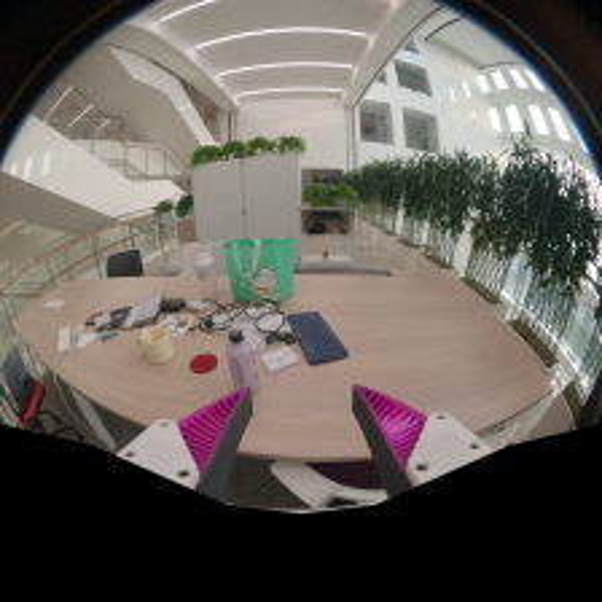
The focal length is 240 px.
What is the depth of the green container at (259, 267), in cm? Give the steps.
Actual size ≈ 23.1 cm
Edge pixels: (259, 240), (259, 296)
Size in pixels = 296 − 240 = 56 px
Distance = focal length × actual size ÷ size in pixels = 240 × 23.1 ÷ 56 = 99.0 cm
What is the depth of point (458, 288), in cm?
114.4
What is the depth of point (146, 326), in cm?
81.3
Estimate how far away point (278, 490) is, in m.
1.07
